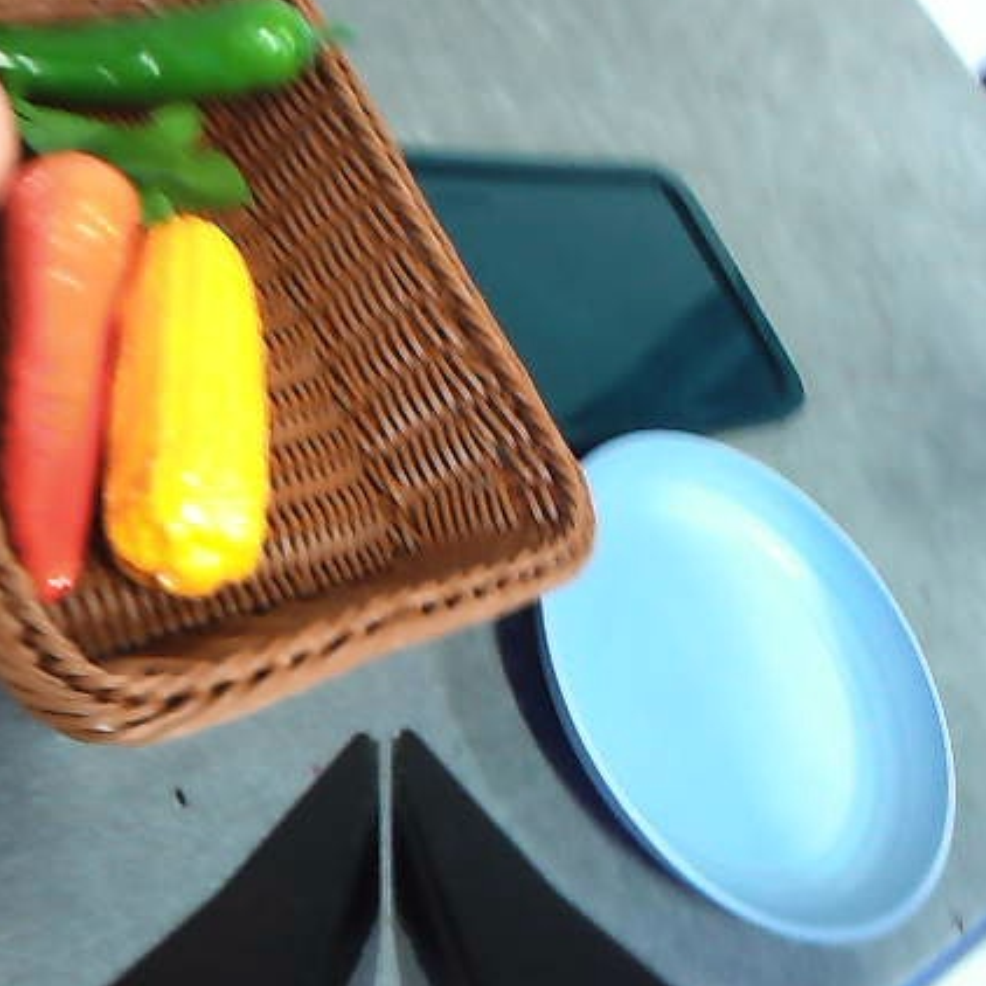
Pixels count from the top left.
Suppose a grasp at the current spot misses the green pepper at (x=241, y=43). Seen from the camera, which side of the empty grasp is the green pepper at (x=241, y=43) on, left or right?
Left.

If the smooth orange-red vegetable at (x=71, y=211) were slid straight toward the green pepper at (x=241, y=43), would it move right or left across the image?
Right.

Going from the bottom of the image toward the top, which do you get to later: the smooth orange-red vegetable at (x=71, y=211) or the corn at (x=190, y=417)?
The smooth orange-red vegetable.

